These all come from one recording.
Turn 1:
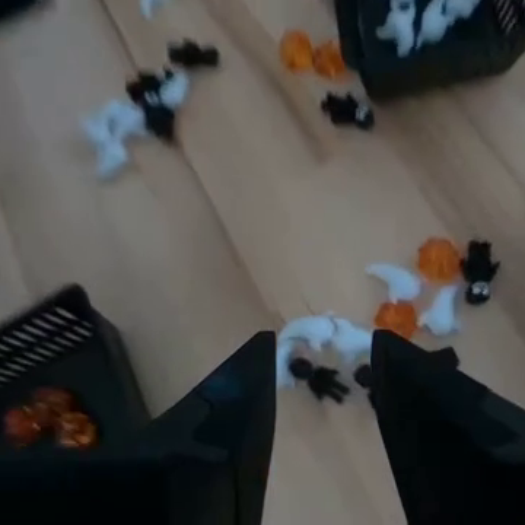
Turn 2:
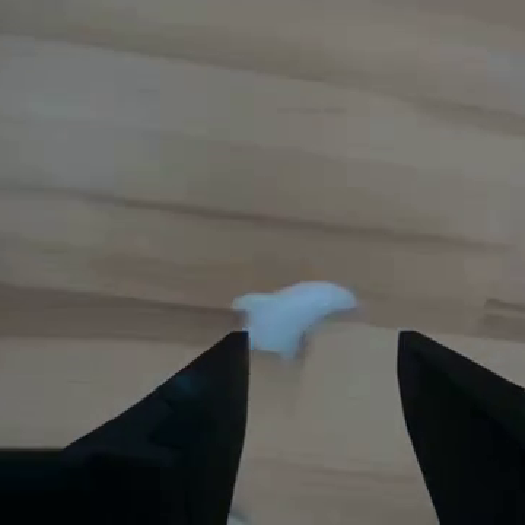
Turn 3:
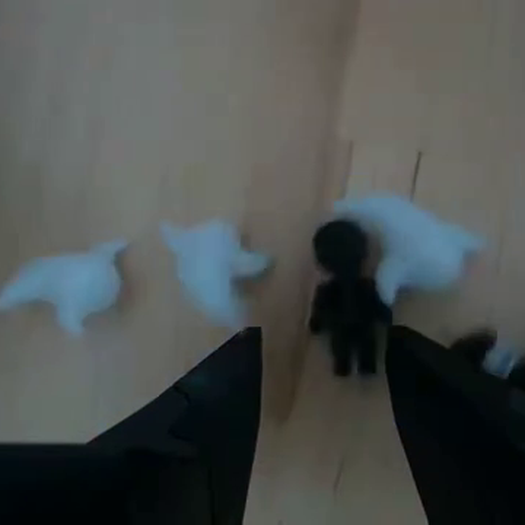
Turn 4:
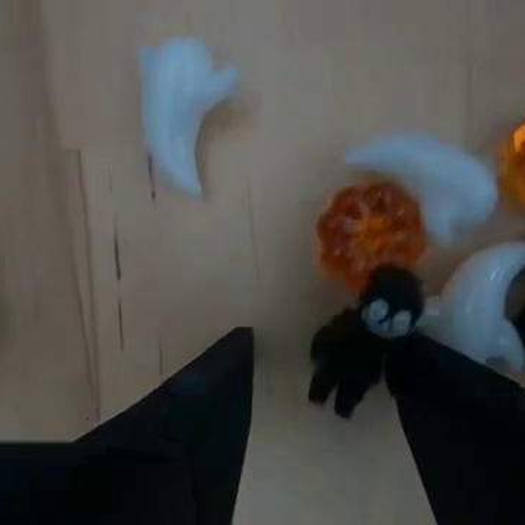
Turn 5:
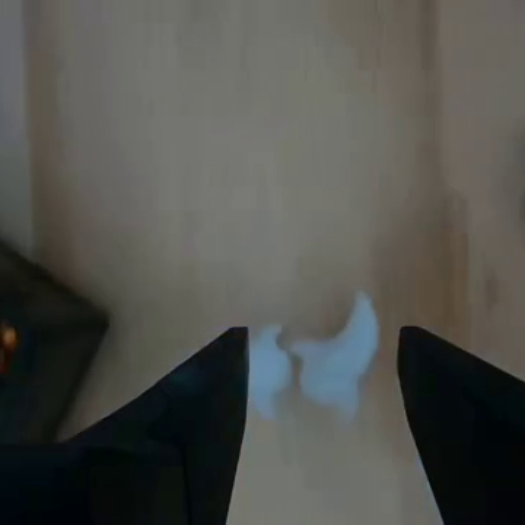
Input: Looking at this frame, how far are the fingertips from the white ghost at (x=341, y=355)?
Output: around 3.0 centimetres
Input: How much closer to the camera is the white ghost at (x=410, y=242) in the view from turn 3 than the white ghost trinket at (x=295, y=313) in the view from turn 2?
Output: 2.9 centimetres
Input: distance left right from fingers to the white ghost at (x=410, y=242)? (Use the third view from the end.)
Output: 1.9 centimetres right
